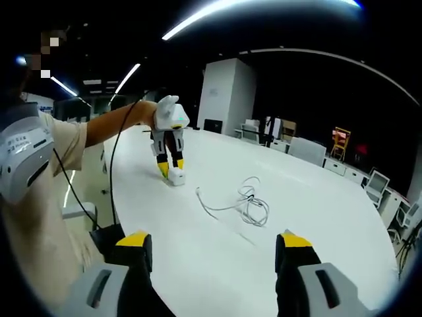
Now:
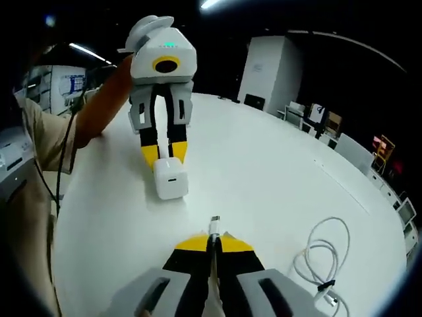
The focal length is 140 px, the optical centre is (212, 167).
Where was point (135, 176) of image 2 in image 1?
[154, 178]
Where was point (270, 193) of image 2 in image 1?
[224, 179]
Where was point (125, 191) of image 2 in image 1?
[153, 184]
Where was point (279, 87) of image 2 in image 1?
[234, 108]
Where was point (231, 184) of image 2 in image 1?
[203, 177]
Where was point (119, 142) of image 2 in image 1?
[130, 164]
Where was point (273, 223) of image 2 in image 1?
[227, 188]
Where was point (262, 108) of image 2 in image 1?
[220, 130]
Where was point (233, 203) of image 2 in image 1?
[206, 183]
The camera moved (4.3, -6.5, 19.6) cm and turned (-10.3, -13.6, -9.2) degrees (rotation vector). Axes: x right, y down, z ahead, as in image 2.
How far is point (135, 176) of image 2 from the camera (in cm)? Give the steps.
Same point in image 1: (154, 178)
Lens distortion: too large to triangulate
Depth ≈ 17.9 cm
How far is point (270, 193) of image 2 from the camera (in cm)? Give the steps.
Same point in image 1: (224, 179)
Lens distortion: too large to triangulate
Depth ≈ 20.2 cm
